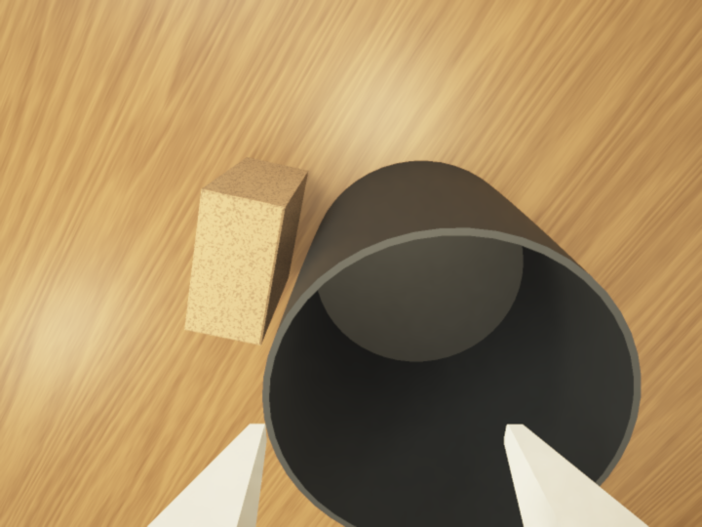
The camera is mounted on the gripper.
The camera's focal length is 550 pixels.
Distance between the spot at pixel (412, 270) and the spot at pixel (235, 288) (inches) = 4
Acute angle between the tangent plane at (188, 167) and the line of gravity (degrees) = 90
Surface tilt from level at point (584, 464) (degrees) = 90
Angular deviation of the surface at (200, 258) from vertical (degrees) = 89
